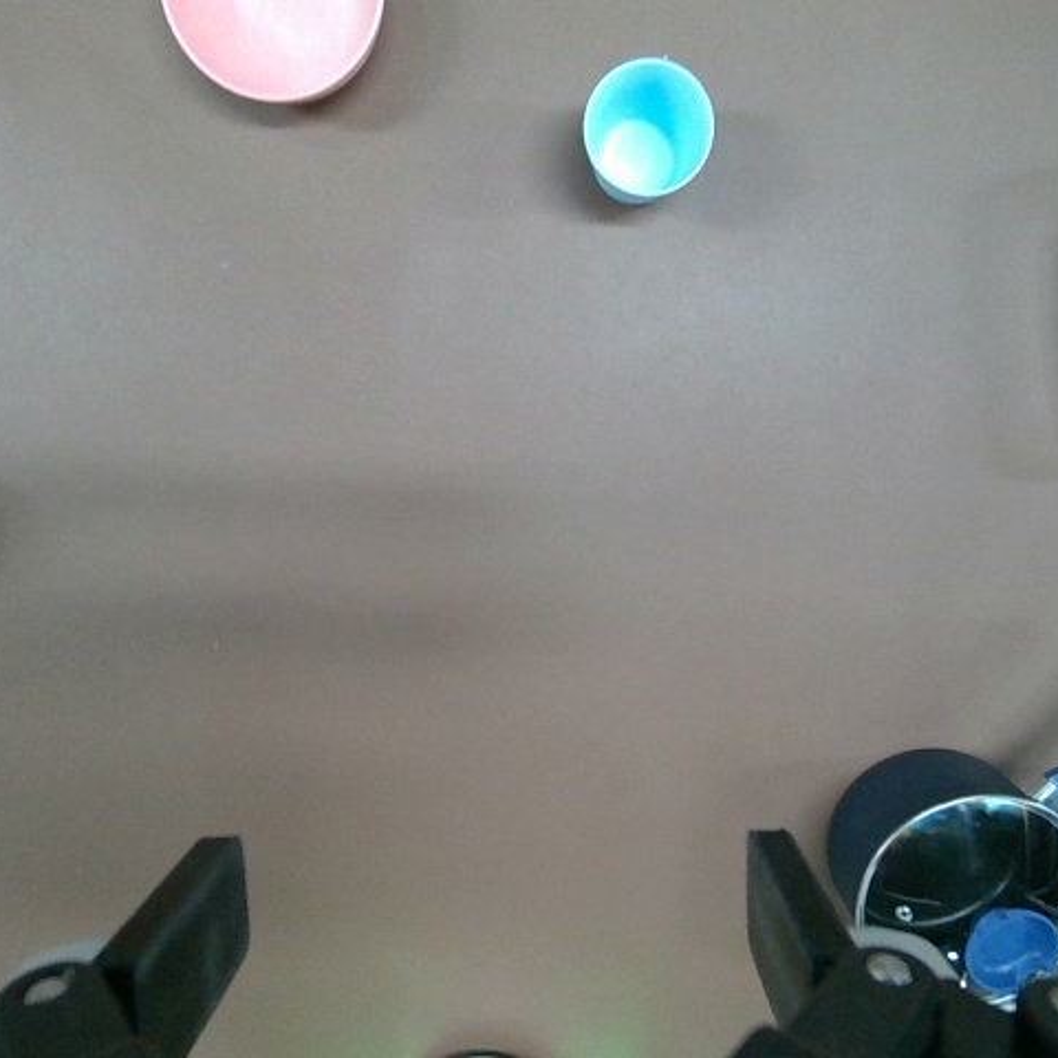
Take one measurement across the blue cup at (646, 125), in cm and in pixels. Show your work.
Actual size ~ 8.3 cm
Edges: (617, 67), (677, 187)
Size in pixels = sqrt((677 - 617)**2 + (187 - 67)**2) = 134 px
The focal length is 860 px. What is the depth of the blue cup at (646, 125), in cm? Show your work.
Depth = focal length * actual size / size in pixels = 860 * 8.3 / 134 = 53.3 cm
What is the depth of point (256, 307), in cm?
59.7
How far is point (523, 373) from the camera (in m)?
0.605
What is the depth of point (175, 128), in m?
0.574
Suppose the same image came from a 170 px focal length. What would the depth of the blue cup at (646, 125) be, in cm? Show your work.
Depth = focal length * actual size / size in pixels = 170 * 8.3 / 134 = 10.5 cm
